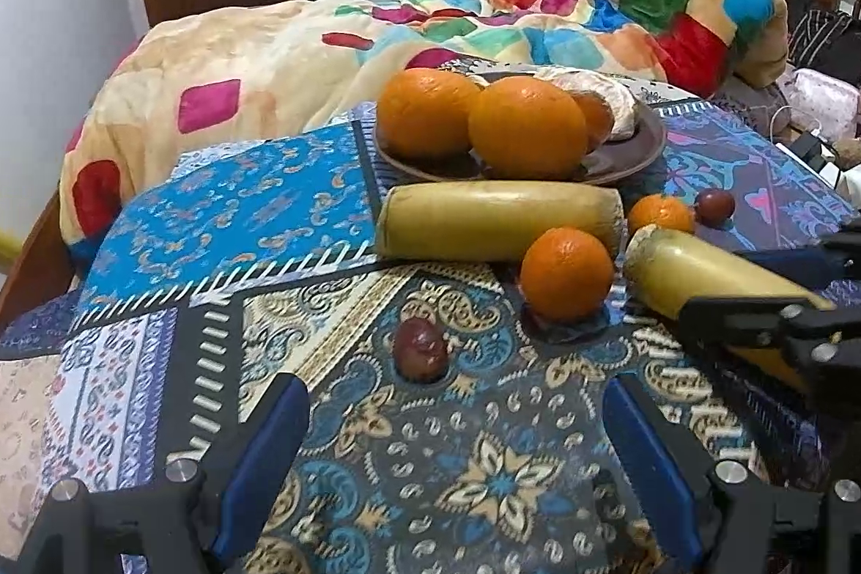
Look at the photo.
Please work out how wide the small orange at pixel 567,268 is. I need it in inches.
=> approx. 1.4in
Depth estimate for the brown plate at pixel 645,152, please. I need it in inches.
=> approx. 10.0in
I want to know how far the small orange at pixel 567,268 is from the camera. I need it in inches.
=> approx. 6.5in
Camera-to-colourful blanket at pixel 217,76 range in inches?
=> approx. 21.0in
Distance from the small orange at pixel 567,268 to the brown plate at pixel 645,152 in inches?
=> approx. 5.3in
